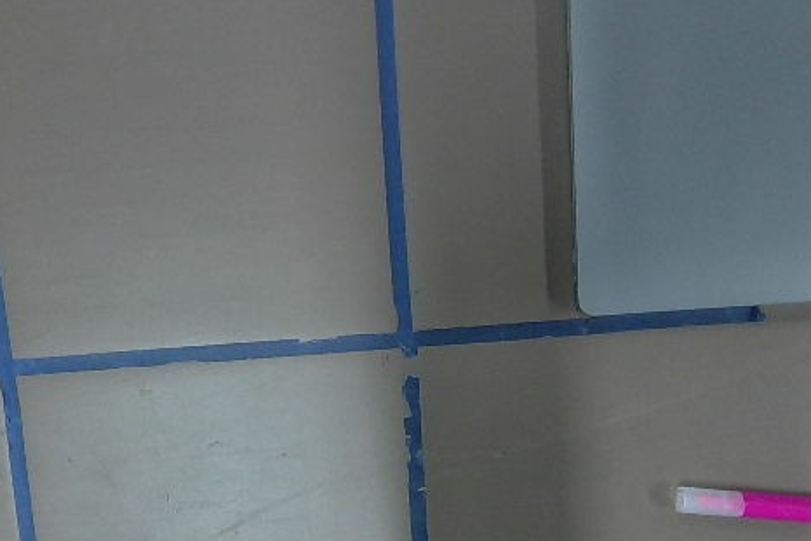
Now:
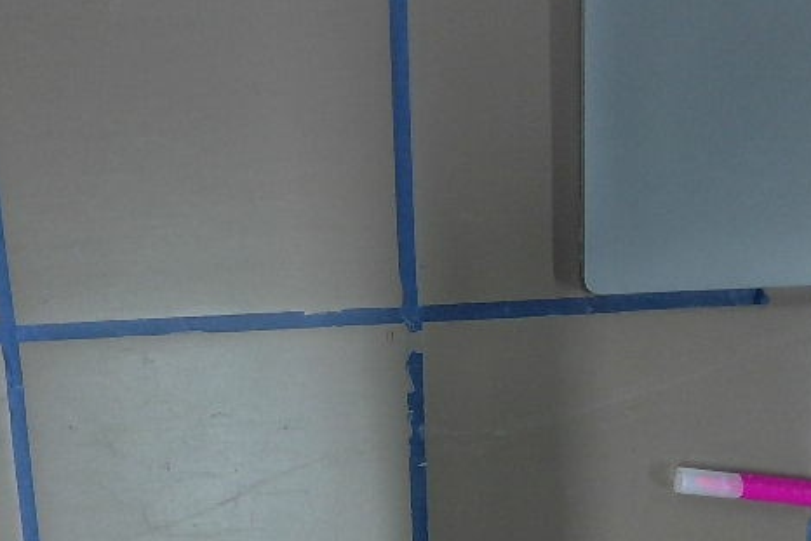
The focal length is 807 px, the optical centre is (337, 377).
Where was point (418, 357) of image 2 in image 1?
[414, 382]
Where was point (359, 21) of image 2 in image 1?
[347, 51]
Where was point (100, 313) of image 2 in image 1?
[96, 346]
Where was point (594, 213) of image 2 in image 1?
[586, 234]
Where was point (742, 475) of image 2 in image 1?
[743, 493]
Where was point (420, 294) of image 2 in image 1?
[414, 320]
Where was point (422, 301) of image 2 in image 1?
[416, 326]
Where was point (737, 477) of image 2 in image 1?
[738, 495]
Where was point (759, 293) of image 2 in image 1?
[755, 310]
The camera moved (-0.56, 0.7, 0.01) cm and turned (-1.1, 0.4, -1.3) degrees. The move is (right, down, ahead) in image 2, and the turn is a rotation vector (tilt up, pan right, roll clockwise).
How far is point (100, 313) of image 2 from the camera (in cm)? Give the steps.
Same point in image 1: (96, 346)
Lens distortion: small
Without the rotation = (96, 346) rotated by (1.1, -0.4, 1.3) degrees = (91, 325)
Parallax in y = 325 - 313 = 12 px
Pixels from centre = 325 - 377 = -52 px
Depth = (focal length * move down - pixels from centre * move ahead) / parallax = (807 * 0.7 - (-52) * 0.01) / 12 = (564.9 - (-0.52)) / 12 = 565.42 / 12 = 47.1 cm
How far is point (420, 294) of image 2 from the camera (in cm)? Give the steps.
Same point in image 1: (414, 320)
Lens distortion: small
Without the rotation = (414, 320) rotated by (1.1, -0.4, 1.3) degrees = (410, 306)
Parallax in y = 306 - 294 = 12 px
Pixels from centre = 306 - 377 = -71 px
Depth = (focal length * move down - pixels from centre * move ahead) / parallax = (807 * 0.7 - (-71) * 0.01) / 12 = (564.9 - (-0.71)) / 12 = 565.61 / 12 = 47.1 cm
